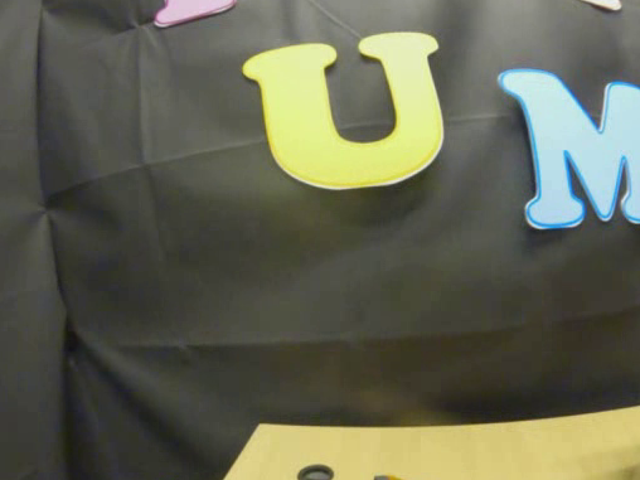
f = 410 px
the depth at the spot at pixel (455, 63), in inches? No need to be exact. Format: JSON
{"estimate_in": 31}
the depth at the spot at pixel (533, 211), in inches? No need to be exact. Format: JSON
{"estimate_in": 31}
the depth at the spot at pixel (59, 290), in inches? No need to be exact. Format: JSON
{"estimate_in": 41}
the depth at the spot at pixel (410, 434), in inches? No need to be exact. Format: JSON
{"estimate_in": 30}
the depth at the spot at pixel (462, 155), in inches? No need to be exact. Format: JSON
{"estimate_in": 32}
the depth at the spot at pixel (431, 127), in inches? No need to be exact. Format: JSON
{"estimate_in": 32}
